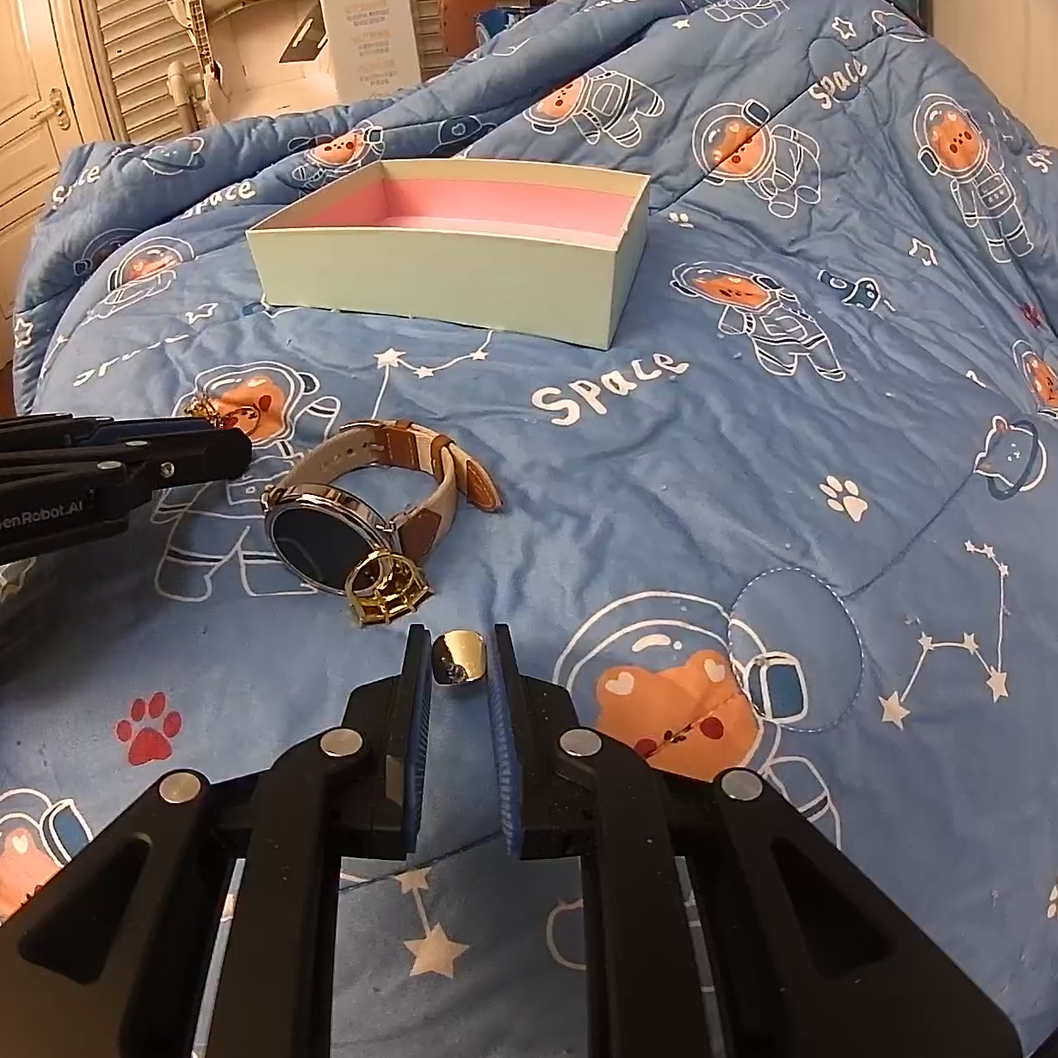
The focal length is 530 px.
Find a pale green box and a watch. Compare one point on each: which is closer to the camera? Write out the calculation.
Pale green box: pixel (535, 248), depth ≈ 20.1 cm
Watch: pixel (329, 535), depth ≈ 14.3 cm
Comparison: 14.3 < 20.1
Closer: watch
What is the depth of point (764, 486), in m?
0.17
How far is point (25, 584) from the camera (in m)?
0.16
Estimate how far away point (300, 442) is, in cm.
19.5
